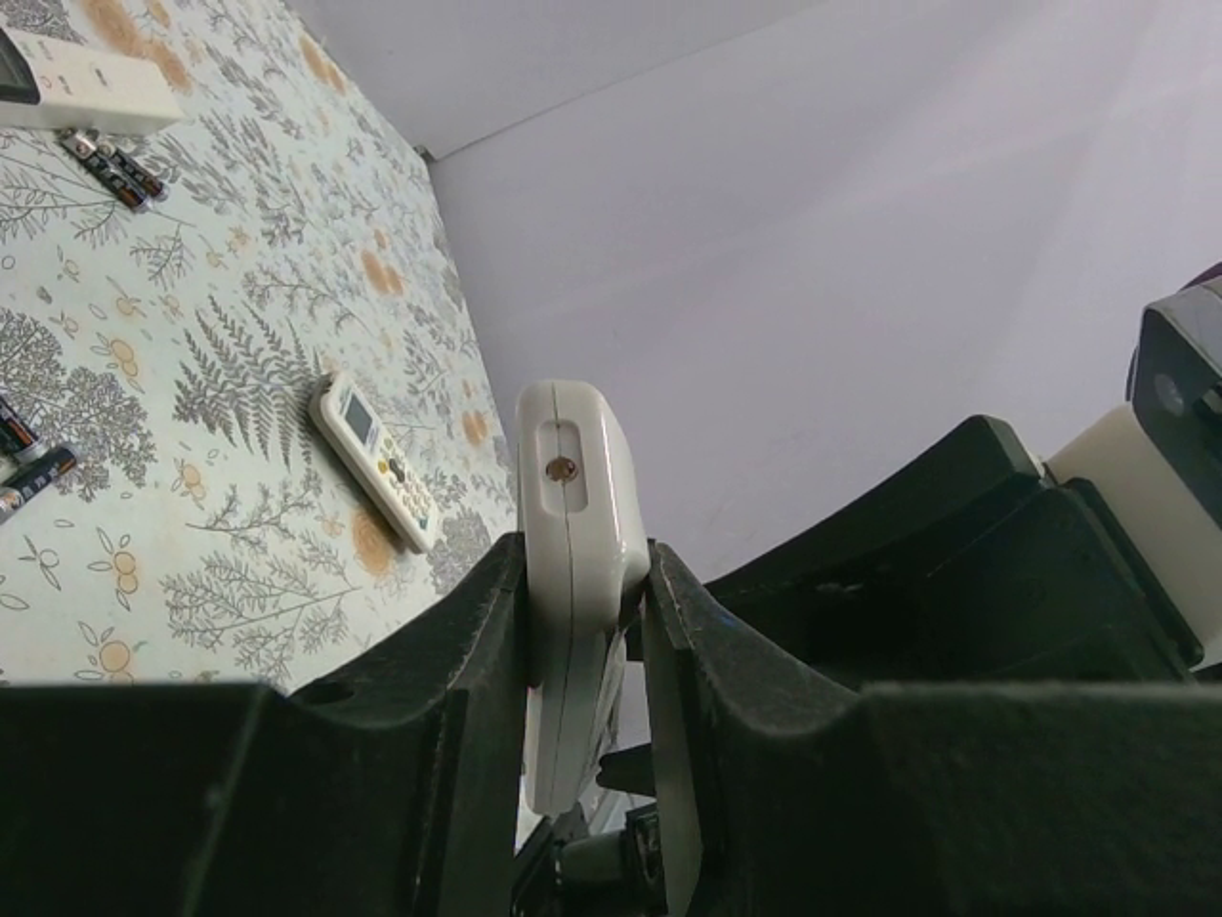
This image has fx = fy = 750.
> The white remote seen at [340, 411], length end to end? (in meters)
0.130
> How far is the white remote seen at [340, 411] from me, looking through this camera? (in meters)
0.444
